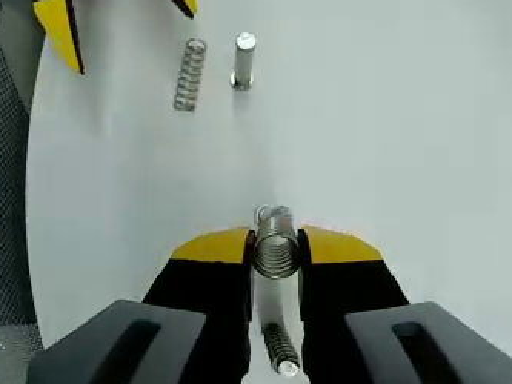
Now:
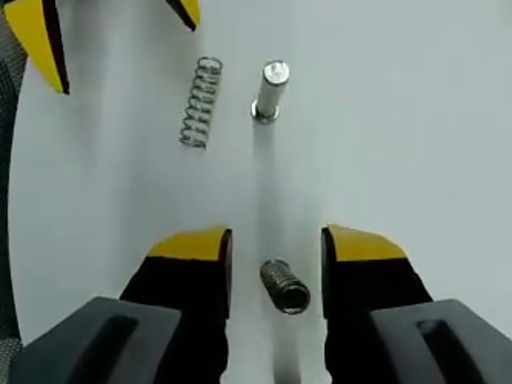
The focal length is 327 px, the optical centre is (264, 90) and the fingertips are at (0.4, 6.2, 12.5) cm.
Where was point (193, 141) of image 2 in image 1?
[184, 106]
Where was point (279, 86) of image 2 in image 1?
[249, 53]
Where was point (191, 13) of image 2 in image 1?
[190, 6]
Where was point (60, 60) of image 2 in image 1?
[77, 48]
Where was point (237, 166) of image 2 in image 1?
[221, 129]
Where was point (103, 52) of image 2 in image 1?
[111, 43]
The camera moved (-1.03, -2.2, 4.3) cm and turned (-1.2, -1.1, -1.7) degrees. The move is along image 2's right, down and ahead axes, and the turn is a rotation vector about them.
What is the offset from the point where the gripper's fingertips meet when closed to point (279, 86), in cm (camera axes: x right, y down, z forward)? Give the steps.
Same point in image 1: (249, 53)
Lens distortion: small
Corrected for the turn = (249, 53) rotated by (1.2, 1.1, 1.7) degrees = (256, 46)
Parallax in y = 46 - 86 = -40 px
Pixels from centre = 46 - 90 = -44 px
Depth = (focal length × move down - pixels from centre × move ahead) / parallax = (327 × (-2.2) - (-44) × 4.3) / (-40) = (-719.4 - (-189.2)) / (-40) = -530.2 / (-40) = 13.3 cm
Right of the camera = (x - centre x) × depth / focal length = (279 - 264) × 13.3 / 327 = 0.6 cm
Down from the camera = (y - centre y) × depth / focal length = (86 - 90) × 13.3 / 327 = -0.2 cm
From the fingertips = (right, down, depth) - fingertips = (0.6, -0.2, 13.3) - (0.4, 6.2, 12.5) = (0.2, -6.4, 0.8) cm
Between the fingers? no
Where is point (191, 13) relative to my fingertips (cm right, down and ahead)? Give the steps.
Same point in image 1: (190, 6)
Lens distortion: too large to triangulate
Depth by eye ≈ 14.8 cm
Right of the camera = (x - centre x) × depth / focal length = (191 - 264) × 14.8 / 327 = -3.3 cm
Down from the camera = (y - centre y) × depth / focal length = (13 - 90) × 14.8 / 327 = -3.5 cm
From the fingertips = (right, down, depth) - fingertips = (-3.3, -3.5, 14.8) - (0.4, 6.2, 12.5) = (-3.7, -9.7, 2.3) cm
Between the fingers? no
